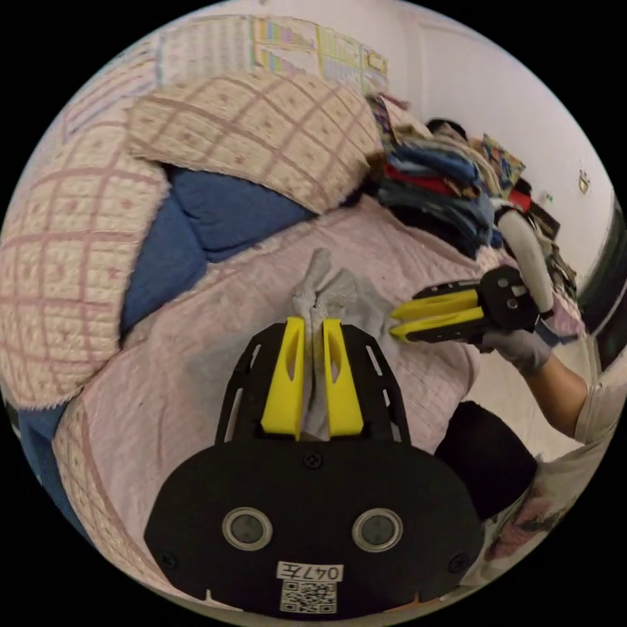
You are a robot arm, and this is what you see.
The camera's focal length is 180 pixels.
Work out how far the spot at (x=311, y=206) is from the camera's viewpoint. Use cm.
76.1 centimeters

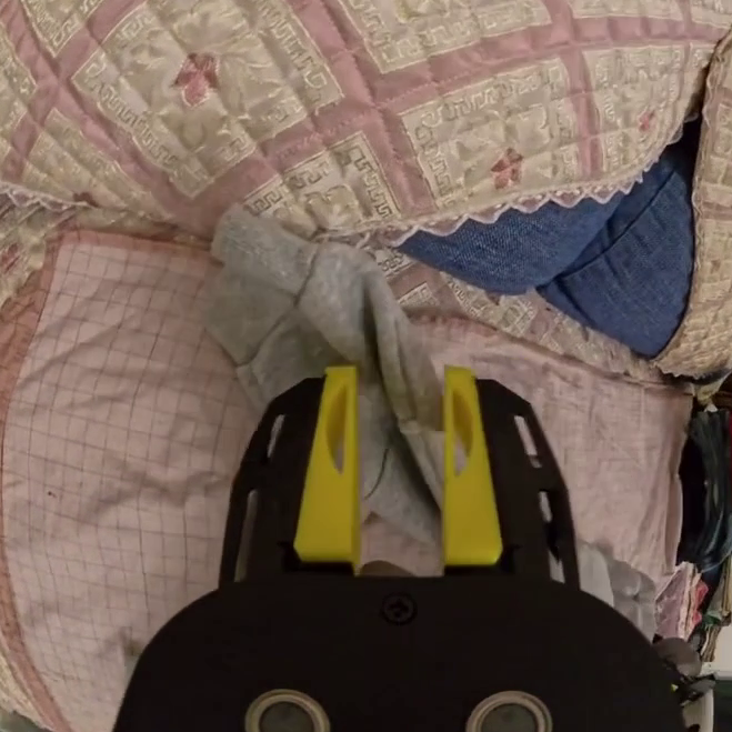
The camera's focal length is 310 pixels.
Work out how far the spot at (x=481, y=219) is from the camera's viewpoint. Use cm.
32.0 centimeters

